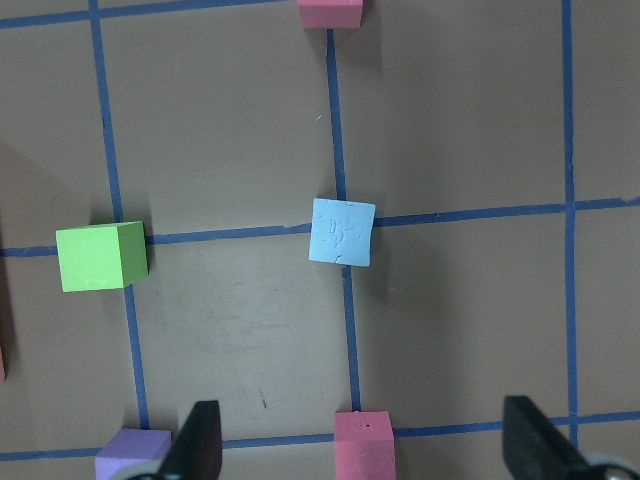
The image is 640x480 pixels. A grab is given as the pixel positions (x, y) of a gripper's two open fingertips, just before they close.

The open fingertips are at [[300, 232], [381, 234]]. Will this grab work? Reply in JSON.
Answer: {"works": true}

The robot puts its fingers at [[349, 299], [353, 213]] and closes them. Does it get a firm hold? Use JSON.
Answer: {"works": false, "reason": "finger_hits_object"}

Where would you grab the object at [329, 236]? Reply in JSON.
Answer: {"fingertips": [[302, 225], [379, 234]]}

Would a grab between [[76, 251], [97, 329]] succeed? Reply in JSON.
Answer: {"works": false, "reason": "finger_hits_object"}

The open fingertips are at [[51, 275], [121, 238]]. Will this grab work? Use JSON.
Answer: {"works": false, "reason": "finger_hits_object"}

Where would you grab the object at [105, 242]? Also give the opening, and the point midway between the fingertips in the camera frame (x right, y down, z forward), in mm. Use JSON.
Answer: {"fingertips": [[106, 294], [109, 212]], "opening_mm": 86, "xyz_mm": [-221, 13, 479]}

